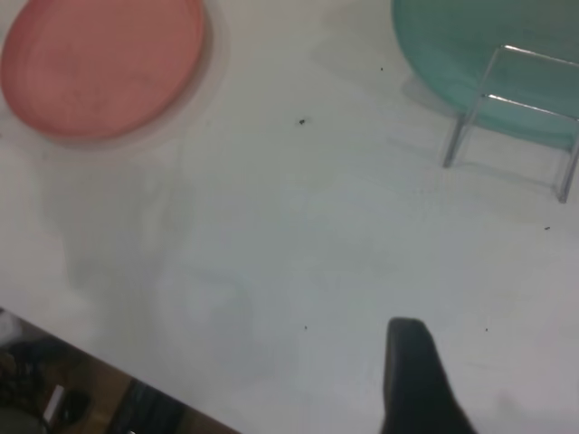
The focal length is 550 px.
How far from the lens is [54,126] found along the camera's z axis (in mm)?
519

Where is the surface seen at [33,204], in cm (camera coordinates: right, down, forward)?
(-22.9, -1.5, 50.4)

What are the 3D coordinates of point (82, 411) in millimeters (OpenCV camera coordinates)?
(-486, 458, 1336)

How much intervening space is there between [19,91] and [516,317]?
1.591ft

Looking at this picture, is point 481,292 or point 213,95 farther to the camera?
point 213,95

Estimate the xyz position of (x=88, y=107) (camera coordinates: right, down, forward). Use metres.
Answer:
(-0.185, -0.108, 0.522)

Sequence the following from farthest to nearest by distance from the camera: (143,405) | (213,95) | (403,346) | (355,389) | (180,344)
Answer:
1. (143,405)
2. (213,95)
3. (180,344)
4. (355,389)
5. (403,346)

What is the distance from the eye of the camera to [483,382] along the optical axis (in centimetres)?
37.5

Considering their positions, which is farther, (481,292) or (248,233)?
(248,233)

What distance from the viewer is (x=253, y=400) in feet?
1.322

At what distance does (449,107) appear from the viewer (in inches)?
17.67

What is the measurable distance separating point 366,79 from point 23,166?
12.88 inches

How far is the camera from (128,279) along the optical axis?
458 millimetres

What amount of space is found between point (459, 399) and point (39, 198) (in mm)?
391

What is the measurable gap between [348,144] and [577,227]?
18.1cm

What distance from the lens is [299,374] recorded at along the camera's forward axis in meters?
0.402

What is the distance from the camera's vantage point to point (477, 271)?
0.400 meters

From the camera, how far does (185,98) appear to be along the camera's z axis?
0.508 metres

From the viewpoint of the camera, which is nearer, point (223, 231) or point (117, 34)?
point (223, 231)

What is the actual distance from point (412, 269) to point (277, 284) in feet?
0.341

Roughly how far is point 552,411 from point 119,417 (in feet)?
3.790

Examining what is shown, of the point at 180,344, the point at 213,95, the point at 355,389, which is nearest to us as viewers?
the point at 355,389

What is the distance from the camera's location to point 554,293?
1.261 ft
